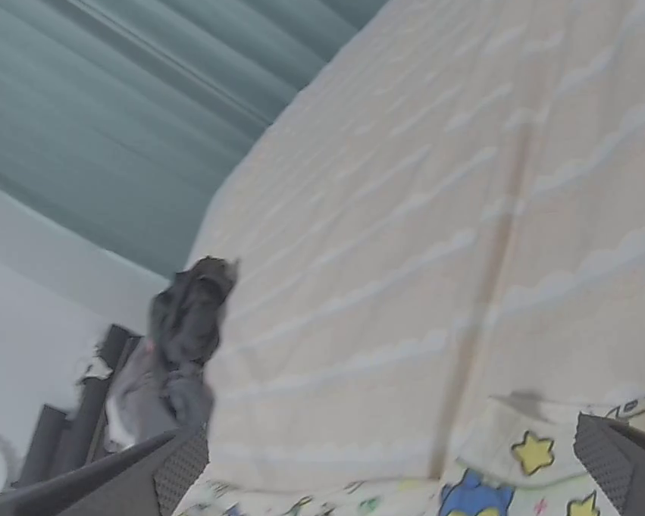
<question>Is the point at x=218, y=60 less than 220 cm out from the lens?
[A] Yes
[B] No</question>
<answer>A</answer>
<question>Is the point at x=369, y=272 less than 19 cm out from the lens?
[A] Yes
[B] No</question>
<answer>B</answer>
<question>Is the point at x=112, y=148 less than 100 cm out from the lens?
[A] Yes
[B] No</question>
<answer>B</answer>
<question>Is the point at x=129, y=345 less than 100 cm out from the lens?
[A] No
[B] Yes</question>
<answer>A</answer>
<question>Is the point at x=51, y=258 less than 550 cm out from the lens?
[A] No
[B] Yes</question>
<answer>B</answer>
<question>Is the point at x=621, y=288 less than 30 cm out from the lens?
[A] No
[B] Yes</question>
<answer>B</answer>
